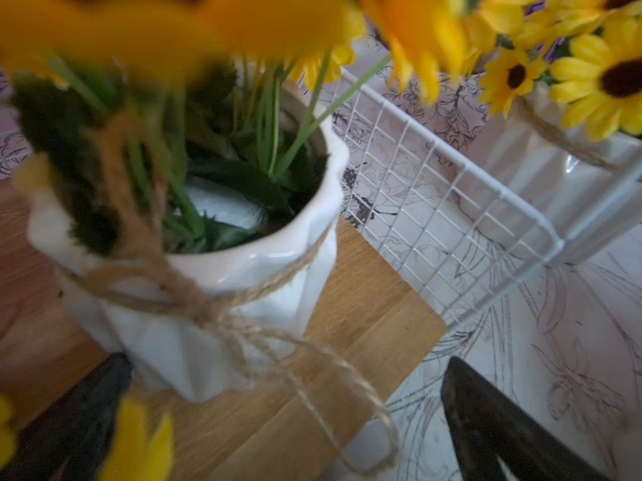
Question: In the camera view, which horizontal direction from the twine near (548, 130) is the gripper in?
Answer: left

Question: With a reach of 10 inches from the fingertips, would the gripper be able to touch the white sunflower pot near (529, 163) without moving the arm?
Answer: yes

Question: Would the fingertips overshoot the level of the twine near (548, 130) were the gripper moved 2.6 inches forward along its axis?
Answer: no

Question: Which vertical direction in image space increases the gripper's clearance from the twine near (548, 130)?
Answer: down

